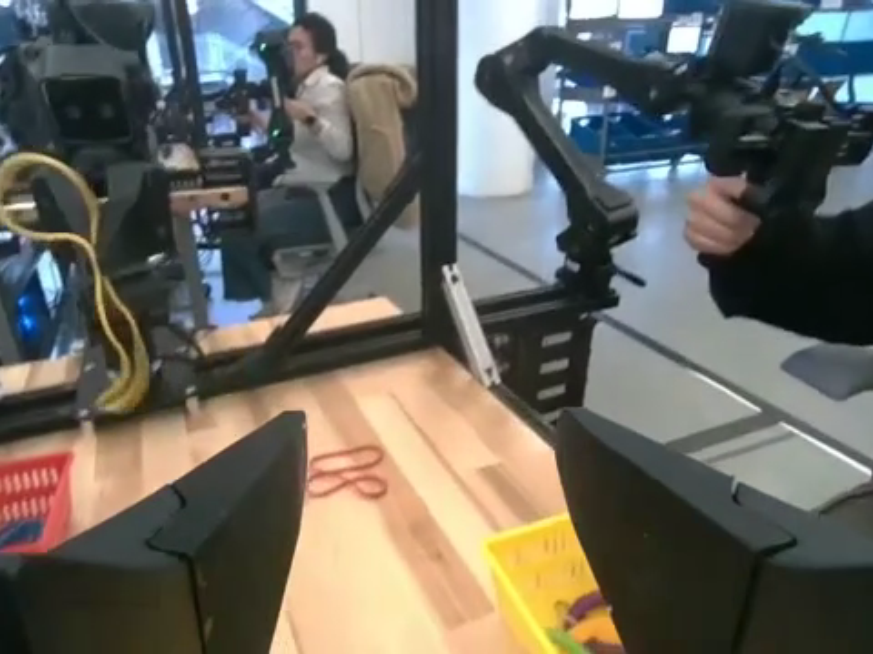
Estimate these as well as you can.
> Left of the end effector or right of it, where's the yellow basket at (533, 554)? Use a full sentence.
To bring the tool in line with the yellow basket at (533, 554), nudge it right.
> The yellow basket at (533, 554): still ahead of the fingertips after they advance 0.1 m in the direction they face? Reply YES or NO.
YES
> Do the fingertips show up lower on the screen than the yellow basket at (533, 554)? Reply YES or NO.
NO.
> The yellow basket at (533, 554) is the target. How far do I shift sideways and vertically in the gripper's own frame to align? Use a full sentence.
Aligning the claw with the yellow basket at (533, 554) in the gripper's frame takes 0.088 m to the right and 0.219 m down.
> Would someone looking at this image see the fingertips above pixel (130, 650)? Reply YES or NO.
YES.
